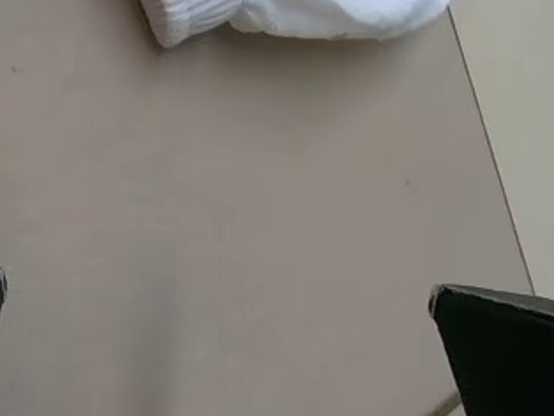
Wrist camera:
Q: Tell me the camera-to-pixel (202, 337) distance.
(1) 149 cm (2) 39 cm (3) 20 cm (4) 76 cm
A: (3) 20 cm
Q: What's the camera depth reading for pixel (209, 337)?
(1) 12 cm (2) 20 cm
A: (2) 20 cm
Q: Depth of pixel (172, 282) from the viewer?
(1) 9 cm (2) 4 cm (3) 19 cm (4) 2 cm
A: (3) 19 cm
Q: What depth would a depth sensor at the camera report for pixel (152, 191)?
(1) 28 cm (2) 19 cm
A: (2) 19 cm
